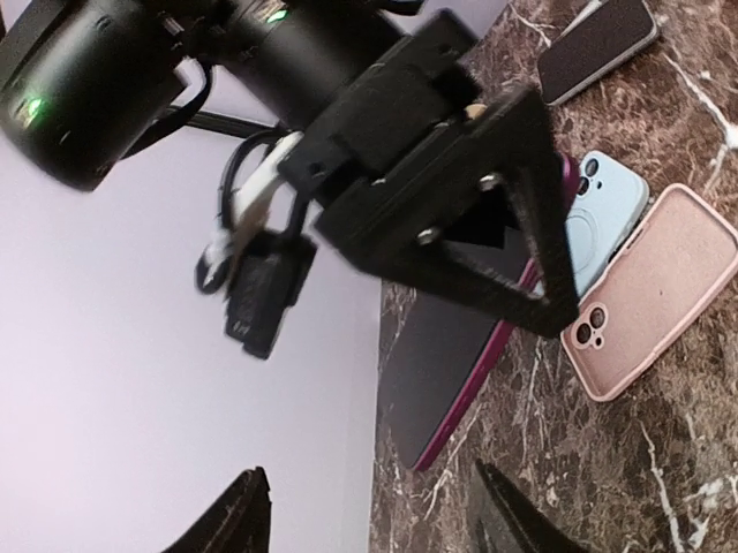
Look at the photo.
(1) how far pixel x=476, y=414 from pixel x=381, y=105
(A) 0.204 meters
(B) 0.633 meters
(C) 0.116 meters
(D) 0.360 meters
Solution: (D)
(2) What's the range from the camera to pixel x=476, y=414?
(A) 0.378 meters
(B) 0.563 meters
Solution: (A)
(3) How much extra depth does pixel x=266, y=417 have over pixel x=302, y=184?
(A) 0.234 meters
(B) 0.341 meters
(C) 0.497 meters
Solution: (C)
